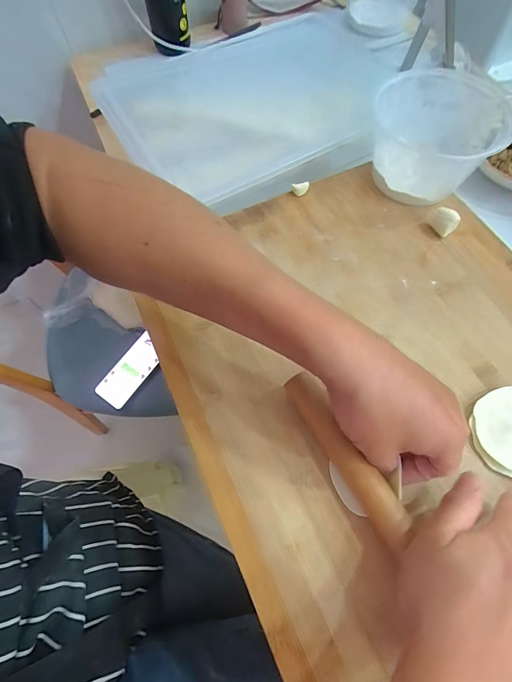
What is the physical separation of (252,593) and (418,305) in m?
0.299

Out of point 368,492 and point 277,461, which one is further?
point 277,461

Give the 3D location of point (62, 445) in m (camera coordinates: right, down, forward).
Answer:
(-0.638, 0.345, 1.137)

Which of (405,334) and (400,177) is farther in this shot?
(400,177)

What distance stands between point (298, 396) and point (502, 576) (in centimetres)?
17.0

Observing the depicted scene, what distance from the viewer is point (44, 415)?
1.116 meters

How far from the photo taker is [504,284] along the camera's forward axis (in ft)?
1.194

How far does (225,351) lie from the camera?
33.4 centimetres

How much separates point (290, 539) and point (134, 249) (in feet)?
0.791

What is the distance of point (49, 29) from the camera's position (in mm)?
479

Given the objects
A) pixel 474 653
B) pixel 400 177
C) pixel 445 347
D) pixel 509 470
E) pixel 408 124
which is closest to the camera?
pixel 474 653

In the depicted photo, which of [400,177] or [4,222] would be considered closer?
[4,222]

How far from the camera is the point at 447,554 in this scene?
212 mm

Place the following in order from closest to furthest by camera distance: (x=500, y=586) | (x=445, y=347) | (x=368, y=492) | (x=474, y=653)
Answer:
1. (x=474, y=653)
2. (x=500, y=586)
3. (x=368, y=492)
4. (x=445, y=347)

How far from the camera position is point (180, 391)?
31.9cm

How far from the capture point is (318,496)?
0.280 m

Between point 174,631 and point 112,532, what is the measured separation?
0.128 metres

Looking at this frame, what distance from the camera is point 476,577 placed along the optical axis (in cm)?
20.1

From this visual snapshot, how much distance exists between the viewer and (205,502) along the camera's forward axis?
97.6 cm

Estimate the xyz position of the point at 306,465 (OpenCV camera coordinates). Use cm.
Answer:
(4.2, 10.5, 29.0)

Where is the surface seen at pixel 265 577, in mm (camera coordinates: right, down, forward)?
(7, 177, 258)

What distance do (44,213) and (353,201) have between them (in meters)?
0.331

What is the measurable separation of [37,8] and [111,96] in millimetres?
136
